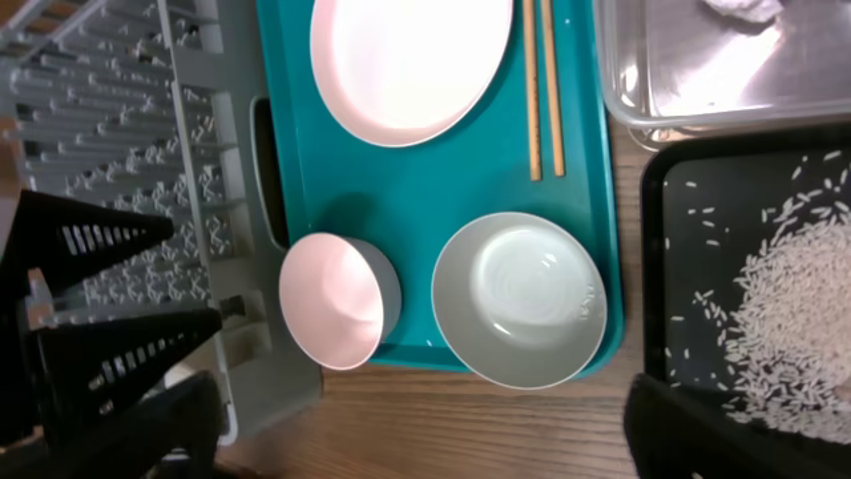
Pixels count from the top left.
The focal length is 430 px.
Input: Would the gripper have to move left or right to meet the pink bowl at x=338, y=285?
Output: Left
Input: What's the distance between the gripper's fingertips and the large white plate at x=406, y=53? Roughly is fine. Don't use digits.
Output: Thirty-two centimetres
Input: What distance along the pointing axis separates the jaws from the pink bowl at x=338, y=285? Roughly is fine. Don't use digits.
Output: Twenty-nine centimetres
